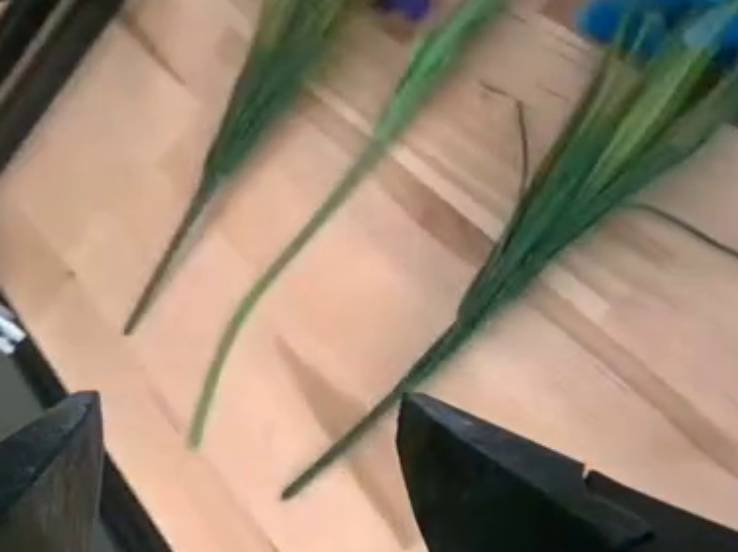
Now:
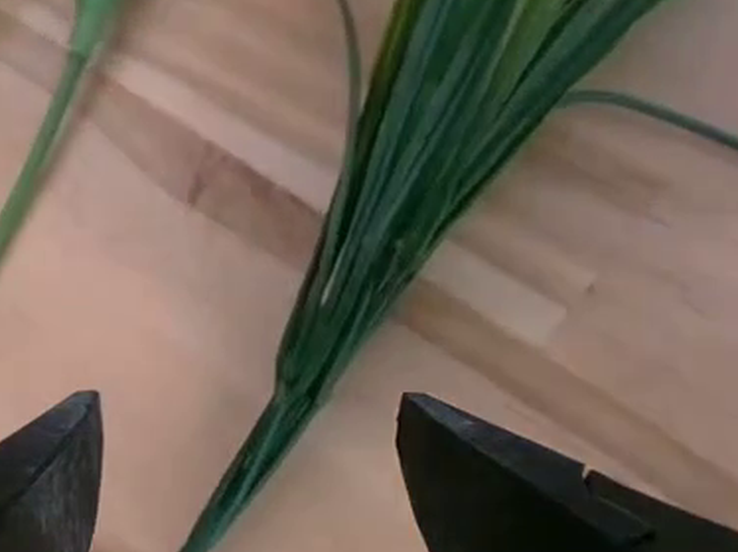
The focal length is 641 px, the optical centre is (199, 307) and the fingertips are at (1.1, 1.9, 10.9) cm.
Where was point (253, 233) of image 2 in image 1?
[453, 245]
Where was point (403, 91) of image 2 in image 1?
[545, 190]
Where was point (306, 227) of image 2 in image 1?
[484, 246]
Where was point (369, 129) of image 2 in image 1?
[526, 204]
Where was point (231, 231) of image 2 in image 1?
[441, 242]
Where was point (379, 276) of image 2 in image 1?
[515, 274]
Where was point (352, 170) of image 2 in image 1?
[514, 222]
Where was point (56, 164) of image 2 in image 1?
[349, 193]
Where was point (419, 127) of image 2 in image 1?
[549, 206]
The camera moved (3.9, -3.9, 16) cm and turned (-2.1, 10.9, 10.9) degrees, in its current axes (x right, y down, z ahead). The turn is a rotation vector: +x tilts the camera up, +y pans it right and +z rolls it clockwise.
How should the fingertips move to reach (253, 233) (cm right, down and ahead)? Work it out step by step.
In image 1: (453, 245)
Lens distortion: small
With the camera's turn undone = (453, 245) rotated by (2.1, -10.9, -10.9) degrees = (305, 192)
Shift in x = 305 - 253 = 52 px
Pixels from centre = 305 - 199 = 106 px
Depth = (focal length × move right - pixels from centre × move ahead) / shift = (641 × 3.9 - 106 × 16) / 52 = (2499.9 - 1696) / 52 = 803.9 / 52 = 15.5 cm
Right of the camera = (x - centre x) × depth / focal length = (253 - 199) × 15.5 / 641 = 1.3 cm
Down from the camera = (y - centre y) × depth / focal length = (233 - 307) × 15.5 / 641 = -1.8 cm
Offset = (right, down, depth) - fingertips = (1.3, -1.8, 15.5) - (1.1, 1.9, 10.9) = (0.2, -3.7, 4.6) cm
Between the fingers? no
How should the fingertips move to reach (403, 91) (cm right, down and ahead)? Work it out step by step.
In image 1: (545, 190)
Lens distortion: small
With the camera's turn undone = (545, 190) rotated by (2.1, -10.9, -10.9) degrees = (376, 127)
Shift in y = 127 - 91 = 36 px
Pixels from centre = 127 - 307 = -180 px
Depth = (focal length × move down - pixels from centre × move ahead) / shift = (641 × (-3.9) - (-180) × 16) / 36 = (-2499.9 - (-2880)) / 36 = 380.1 / 36 = 10.6 cm
Right of the camera = (x - centre x) × depth / focal length = (403 - 199) × 10.6 / 641 = 3.4 cm
Down from the camera = (y - centre y) × depth / focal length = (91 - 307) × 10.6 / 641 = -3.6 cm
Offset = (right, down, depth) - fingertips = (3.4, -3.6, 10.6) - (1.1, 1.9, 10.9) = (2.3, -5.5, -0.3) cm
Between the fingers? no
